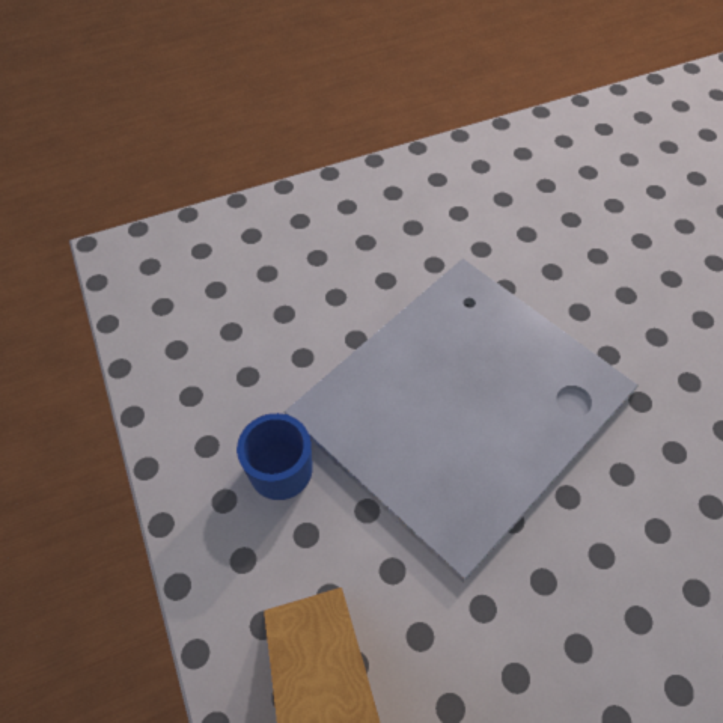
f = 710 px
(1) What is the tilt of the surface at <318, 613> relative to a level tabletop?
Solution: 39°
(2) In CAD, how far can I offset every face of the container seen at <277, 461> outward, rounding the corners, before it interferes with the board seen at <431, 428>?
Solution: 0.6 centimetres
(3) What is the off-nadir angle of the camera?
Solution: 31°
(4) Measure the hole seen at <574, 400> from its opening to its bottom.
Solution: 0.5 centimetres
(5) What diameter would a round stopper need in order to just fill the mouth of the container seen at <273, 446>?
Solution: 3.4 centimetres
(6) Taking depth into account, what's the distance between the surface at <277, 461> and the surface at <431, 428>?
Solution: 9.7 centimetres
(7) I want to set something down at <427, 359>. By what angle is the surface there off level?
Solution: 0°
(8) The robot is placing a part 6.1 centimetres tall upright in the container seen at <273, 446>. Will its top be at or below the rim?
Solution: No
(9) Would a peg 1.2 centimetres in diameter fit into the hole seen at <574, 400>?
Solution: Yes
